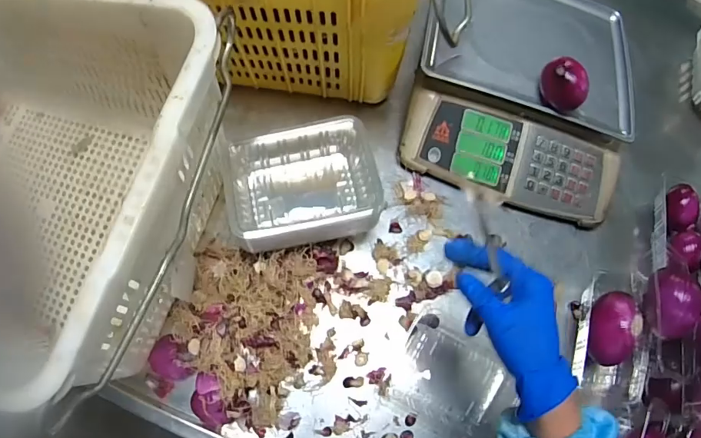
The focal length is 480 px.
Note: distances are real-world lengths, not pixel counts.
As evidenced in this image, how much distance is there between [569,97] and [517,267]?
30.5cm

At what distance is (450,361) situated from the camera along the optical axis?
0.595 m

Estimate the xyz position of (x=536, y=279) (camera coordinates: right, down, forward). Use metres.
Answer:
(0.162, 0.052, 0.381)

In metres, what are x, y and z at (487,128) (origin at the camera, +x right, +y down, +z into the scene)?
(0.197, -0.116, 0.637)

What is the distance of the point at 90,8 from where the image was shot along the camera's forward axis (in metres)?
0.419

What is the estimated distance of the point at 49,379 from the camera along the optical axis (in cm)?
29.7

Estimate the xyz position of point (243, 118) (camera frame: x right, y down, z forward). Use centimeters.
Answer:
(-16.3, -15.5, 70.5)

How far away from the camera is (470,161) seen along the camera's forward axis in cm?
64.7

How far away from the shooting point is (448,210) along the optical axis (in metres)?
0.648

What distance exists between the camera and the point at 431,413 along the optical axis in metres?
0.576

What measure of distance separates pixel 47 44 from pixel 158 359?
18.25 inches

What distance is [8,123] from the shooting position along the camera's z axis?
652 mm

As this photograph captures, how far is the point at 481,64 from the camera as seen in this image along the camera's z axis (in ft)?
2.079

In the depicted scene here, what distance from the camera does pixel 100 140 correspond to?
2.164 feet
